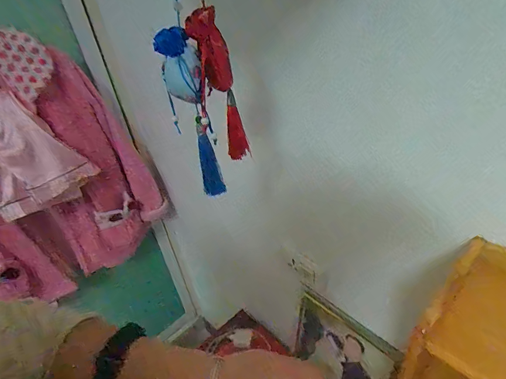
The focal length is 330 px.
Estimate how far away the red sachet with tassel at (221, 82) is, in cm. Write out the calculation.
Edges: (201, 0), (237, 160)
Physical size ~ 17.2 cm
Size in pixels = sqrt((237 - 201)**2 + (160 - 0)**2) = 164 px
Depth = focal length * physical size / size in pixels = 330 * 17.2 / 164 = 34.6 cm
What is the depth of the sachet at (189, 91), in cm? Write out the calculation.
Edges: (169, 27), (216, 195)
Physical size ~ 18.8 cm
Size in pixels = sqrt((216 - 169)**2 + (195 - 27)**2) = 174 px
Depth = focal length * physical size / size in pixels = 330 * 18.8 / 174 = 35.7 cm
